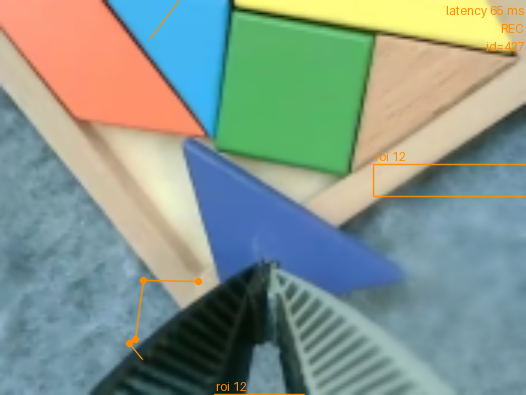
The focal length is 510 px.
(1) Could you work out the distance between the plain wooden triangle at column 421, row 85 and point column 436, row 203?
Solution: About 3.4 centimetres apart.
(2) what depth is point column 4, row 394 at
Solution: Estimated at 17.3 centimetres.
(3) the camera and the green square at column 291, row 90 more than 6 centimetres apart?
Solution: Yes.
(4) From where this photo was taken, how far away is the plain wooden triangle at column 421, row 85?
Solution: Somewhere near 12.3 centimetres.
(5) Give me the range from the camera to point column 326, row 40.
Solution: Maybe 12.4 centimetres.
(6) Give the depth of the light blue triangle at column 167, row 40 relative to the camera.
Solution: Looks like 13.0 centimetres.
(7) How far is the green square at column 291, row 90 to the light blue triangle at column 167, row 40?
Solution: ~3.4 centimetres
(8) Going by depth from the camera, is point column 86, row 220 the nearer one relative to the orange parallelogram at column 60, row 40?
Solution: No.
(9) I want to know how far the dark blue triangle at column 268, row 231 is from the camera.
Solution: Estimated at 13.2 centimetres.
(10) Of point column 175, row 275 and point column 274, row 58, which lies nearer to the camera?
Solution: Closer: point column 274, row 58
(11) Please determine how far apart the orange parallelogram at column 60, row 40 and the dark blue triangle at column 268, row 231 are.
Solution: 7.2 centimetres or so.
